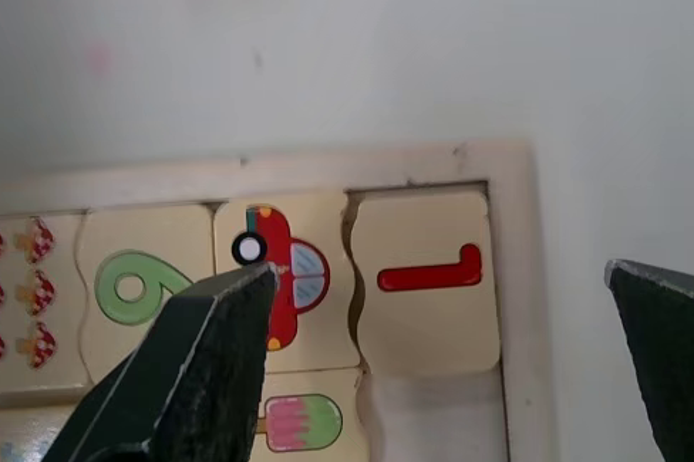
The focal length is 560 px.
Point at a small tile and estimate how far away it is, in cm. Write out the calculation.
Position in the image: (421, 249)
Endpoints: (419, 192), (431, 374)
Apparent size = √((431 − 419)² + (374 − 192)²) = 182 px
Real size ≈ 3.6 cm
Depth = focal length × real size / apparent size = 560 × 3.6 / 182 = 11.1 cm
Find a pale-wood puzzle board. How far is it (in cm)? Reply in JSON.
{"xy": [437, 164], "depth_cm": 11.1}
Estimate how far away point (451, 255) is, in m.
0.109
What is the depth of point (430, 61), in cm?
11.3
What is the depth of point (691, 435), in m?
0.075
